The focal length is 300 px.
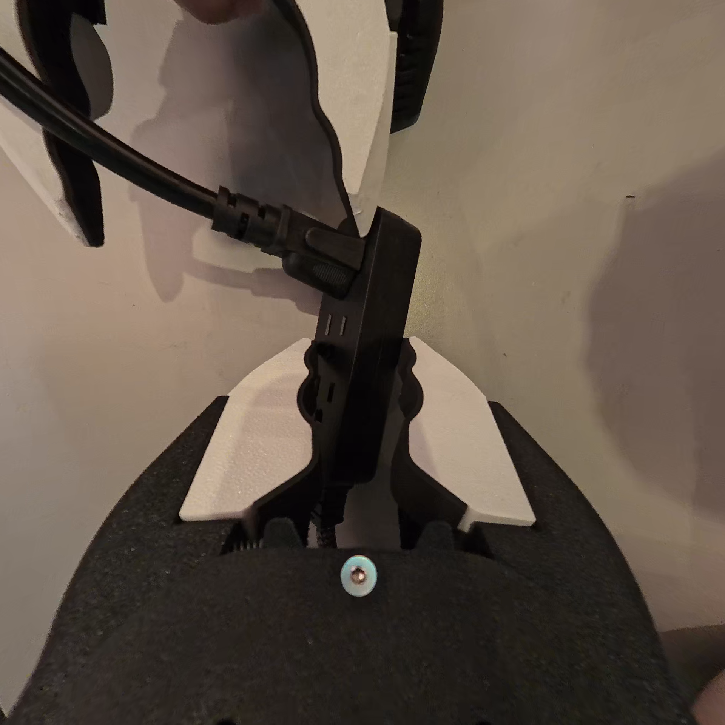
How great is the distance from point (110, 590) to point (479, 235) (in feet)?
0.601

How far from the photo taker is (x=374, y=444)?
0.131 m

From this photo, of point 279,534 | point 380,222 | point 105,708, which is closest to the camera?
point 105,708

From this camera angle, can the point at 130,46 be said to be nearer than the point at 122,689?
No

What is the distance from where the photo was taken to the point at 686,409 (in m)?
0.164

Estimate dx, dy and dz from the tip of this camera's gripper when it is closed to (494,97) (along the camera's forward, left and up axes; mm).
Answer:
(13, -69, 128)

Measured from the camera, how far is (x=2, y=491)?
16.4cm

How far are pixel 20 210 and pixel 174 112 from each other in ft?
0.312

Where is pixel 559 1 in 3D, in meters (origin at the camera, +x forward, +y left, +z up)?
(0.154, -0.100, 0.183)

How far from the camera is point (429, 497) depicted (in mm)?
68

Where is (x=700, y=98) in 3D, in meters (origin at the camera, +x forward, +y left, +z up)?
(0.156, -0.174, 0.136)

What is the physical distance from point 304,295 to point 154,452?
117mm

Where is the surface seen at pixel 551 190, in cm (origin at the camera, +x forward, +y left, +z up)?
(15.9, -9.9, 9.0)

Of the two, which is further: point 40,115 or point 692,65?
point 692,65

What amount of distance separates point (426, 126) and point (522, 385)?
0.475 ft

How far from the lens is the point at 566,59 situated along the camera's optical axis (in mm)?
156

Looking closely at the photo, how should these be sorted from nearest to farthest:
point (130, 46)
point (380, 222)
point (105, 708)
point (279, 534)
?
point (105, 708), point (279, 534), point (380, 222), point (130, 46)

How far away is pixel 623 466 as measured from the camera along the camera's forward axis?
165mm

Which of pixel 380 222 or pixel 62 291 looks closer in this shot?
pixel 380 222

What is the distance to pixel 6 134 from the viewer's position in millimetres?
82

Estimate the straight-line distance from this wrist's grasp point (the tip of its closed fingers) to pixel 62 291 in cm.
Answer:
16.0

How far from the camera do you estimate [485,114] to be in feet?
0.515

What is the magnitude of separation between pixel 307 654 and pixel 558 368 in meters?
0.170

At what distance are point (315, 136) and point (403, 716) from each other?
0.202m

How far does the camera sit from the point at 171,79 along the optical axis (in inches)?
6.13

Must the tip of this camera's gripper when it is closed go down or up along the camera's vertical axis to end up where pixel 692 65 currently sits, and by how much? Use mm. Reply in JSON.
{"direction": "up", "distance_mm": 144}

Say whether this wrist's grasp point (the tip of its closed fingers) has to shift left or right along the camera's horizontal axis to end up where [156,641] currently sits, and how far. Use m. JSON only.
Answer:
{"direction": "left", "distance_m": 0.028}
